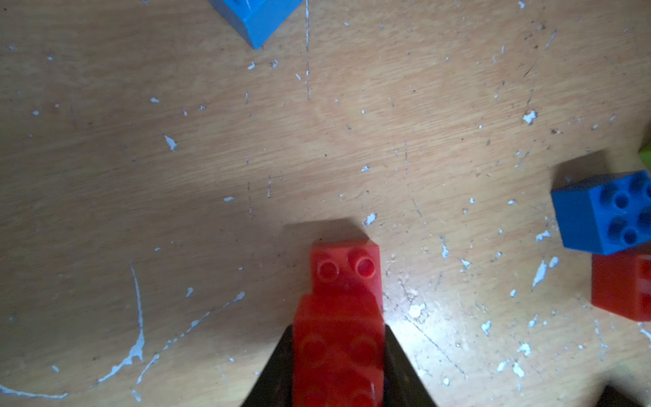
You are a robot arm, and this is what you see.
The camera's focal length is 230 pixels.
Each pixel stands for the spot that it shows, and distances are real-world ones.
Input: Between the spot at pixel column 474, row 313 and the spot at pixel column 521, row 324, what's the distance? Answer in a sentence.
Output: As the crow flies, the spot at pixel column 474, row 313 to the spot at pixel column 521, row 324 is 2.9 centimeters.
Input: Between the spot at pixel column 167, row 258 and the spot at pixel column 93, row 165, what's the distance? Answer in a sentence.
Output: As the crow flies, the spot at pixel column 167, row 258 to the spot at pixel column 93, row 165 is 5.5 centimeters.
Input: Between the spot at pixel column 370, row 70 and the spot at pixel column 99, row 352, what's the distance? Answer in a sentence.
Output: As the crow flies, the spot at pixel column 370, row 70 to the spot at pixel column 99, row 352 is 19.1 centimeters.
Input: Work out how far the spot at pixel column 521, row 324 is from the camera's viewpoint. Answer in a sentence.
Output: The camera sees the spot at pixel column 521, row 324 at a depth of 12.9 centimeters.
